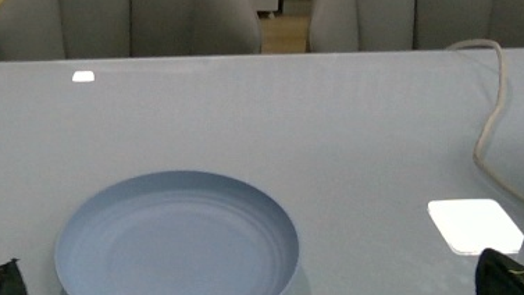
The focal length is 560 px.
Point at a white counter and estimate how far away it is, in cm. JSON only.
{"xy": [364, 146], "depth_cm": 62.2}
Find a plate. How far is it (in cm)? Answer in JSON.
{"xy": [177, 251], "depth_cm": 47.2}
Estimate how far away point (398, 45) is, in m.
1.036
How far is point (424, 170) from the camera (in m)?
0.577
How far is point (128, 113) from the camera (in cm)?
70.8
